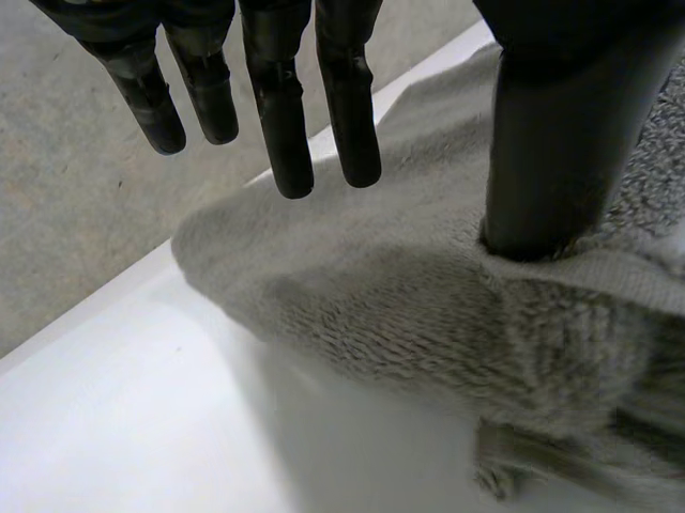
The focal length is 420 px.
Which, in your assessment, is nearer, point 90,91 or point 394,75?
point 90,91

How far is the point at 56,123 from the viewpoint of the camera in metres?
0.530

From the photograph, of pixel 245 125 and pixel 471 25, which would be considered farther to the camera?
pixel 471 25

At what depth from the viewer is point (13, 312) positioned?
1.806 feet

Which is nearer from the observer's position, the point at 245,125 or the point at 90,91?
the point at 90,91

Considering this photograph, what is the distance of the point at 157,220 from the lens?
609 millimetres

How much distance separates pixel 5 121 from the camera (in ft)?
1.663

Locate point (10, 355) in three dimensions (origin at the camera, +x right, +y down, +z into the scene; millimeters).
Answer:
(-436, 125, 545)

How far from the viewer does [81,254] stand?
0.573 m

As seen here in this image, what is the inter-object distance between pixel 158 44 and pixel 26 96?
175 millimetres

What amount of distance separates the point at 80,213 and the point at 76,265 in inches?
2.87

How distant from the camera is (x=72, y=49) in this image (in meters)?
0.522

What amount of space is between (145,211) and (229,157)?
0.477 feet

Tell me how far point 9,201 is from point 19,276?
3.84 inches

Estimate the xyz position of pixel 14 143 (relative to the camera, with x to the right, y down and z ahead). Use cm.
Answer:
(-40.7, -14.4, 51.5)

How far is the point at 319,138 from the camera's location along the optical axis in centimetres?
66.4

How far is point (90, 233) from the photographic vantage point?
1.877 ft

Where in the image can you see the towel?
[429,310]
